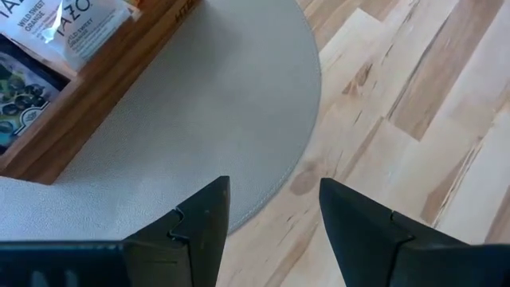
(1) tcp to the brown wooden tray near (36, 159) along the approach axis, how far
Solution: 7.8 cm
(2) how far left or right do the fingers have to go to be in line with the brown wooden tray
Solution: left: 17.5 cm
